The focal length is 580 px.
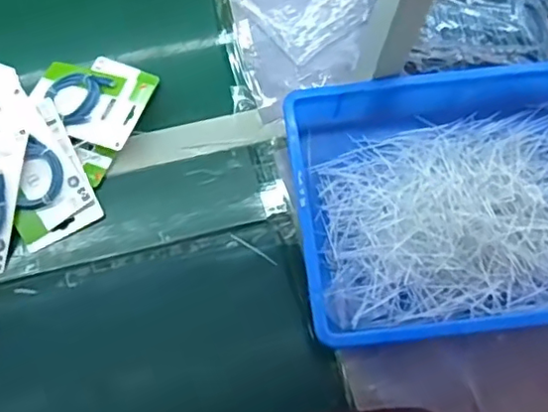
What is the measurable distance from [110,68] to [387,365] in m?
0.513

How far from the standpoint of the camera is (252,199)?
2.431ft

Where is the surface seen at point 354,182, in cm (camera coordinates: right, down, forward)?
(9.7, -3.1, 72.2)

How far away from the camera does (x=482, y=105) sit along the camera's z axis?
753mm

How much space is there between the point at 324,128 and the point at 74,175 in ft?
1.043

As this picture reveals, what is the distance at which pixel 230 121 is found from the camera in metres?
0.777

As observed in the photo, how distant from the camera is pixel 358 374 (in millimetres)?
676

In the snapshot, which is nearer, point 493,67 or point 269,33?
point 493,67

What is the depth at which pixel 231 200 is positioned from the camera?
74.4cm

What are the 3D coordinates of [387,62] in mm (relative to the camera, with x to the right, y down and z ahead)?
(129, -164, 656)

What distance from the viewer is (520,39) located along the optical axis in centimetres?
73.8

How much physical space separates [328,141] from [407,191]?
0.381ft

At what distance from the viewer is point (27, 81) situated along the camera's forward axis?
2.642 ft

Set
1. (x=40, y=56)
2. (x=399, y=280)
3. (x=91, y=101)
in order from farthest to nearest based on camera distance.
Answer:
(x=40, y=56), (x=91, y=101), (x=399, y=280)

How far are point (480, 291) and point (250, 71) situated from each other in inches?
15.89

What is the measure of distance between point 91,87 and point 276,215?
29.9 cm

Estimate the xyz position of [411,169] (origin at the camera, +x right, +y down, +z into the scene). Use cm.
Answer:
(16.6, -4.7, 71.8)

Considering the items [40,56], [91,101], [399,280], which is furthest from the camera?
[40,56]

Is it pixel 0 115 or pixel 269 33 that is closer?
pixel 0 115

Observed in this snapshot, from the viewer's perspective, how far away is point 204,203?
29.22 inches

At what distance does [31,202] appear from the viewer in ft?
2.315

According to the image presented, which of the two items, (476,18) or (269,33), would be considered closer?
(476,18)

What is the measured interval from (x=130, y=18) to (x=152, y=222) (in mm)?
323
